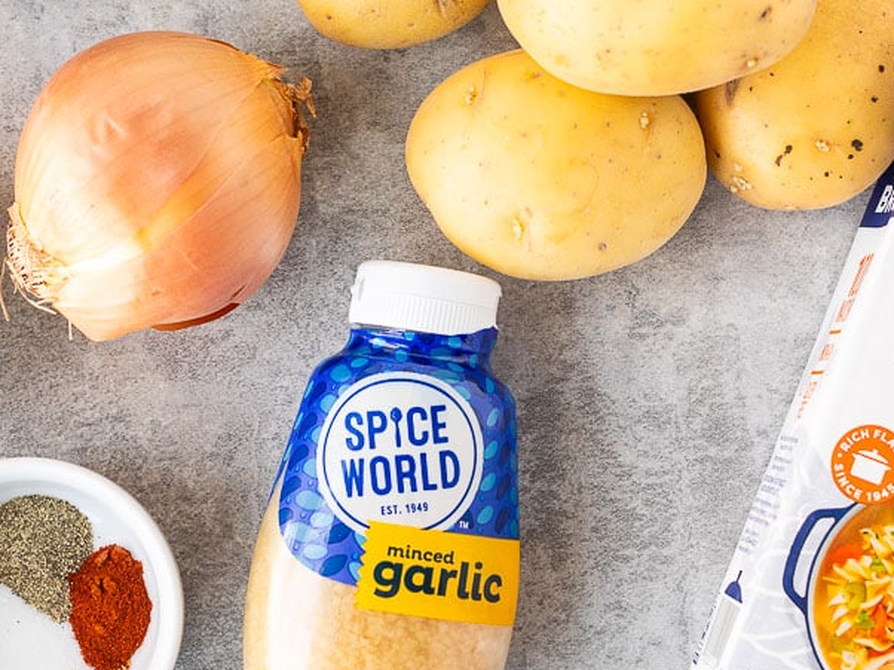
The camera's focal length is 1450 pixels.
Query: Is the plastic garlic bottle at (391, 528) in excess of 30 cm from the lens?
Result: Yes.
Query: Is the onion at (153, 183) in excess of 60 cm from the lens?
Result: No.
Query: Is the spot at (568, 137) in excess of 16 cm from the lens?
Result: Yes.
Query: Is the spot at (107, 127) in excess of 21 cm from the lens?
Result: Yes.
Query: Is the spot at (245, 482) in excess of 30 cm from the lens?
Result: Yes.
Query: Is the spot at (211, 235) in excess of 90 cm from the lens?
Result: No.
